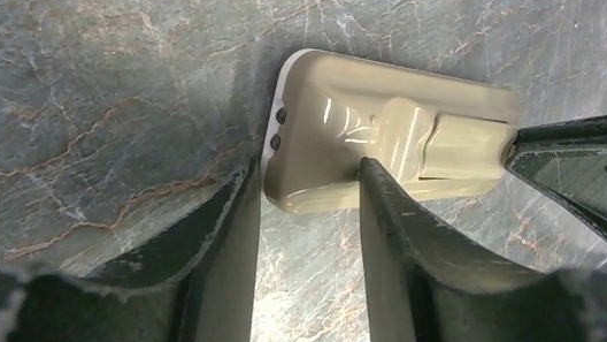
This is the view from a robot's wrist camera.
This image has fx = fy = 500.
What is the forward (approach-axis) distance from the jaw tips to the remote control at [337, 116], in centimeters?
0.9 cm
